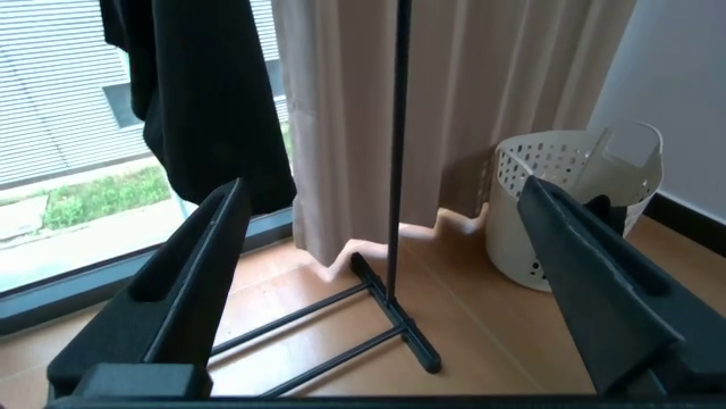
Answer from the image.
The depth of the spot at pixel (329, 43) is 792 millimeters.
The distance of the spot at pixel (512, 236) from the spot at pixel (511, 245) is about 33 millimeters.
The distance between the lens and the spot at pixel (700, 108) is 1088 millimeters.
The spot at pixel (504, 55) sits 962 millimeters from the camera.
